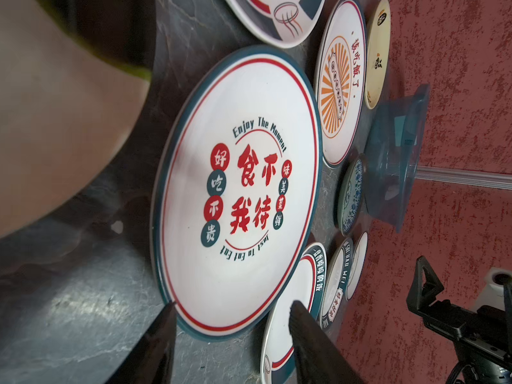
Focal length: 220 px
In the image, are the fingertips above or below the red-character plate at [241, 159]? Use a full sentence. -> The fingertips appear below the red-character plate at [241, 159] in the image.
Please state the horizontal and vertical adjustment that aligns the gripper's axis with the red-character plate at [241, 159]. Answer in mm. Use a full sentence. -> To center the red-character plate at [241, 159] on the tool axis, the gripper moves 7 millimeters right and 35 millimeters up.
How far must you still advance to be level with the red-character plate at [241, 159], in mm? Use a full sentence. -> In the gripper's forward direction, the gap from the tips to the red-character plate at [241, 159] measures 93 millimeters.
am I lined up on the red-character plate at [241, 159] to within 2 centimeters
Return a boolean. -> false
